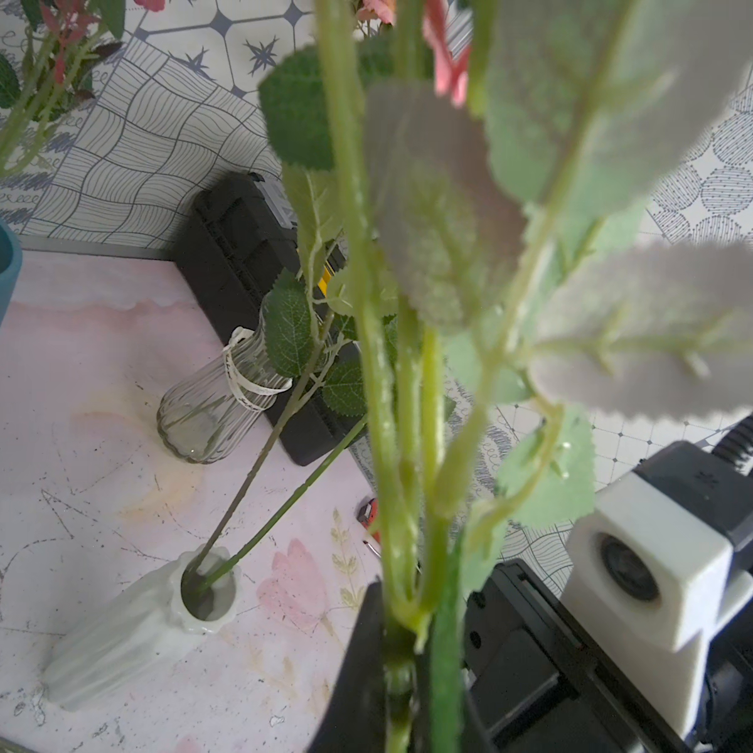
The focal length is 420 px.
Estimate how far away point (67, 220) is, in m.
0.541
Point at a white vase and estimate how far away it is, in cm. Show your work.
Position in the image: (146, 631)
Opposite edges: (115, 598), (164, 666)
Apparent size = sqrt((164 - 115)^2 + (666 - 598)^2) = 84 px
Real size ≈ 5.5 cm
Depth = focal length * real size / apparent size = 420 * 5.5 / 84 = 27.5 cm
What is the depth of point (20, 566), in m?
0.347
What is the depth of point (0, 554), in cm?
34.2
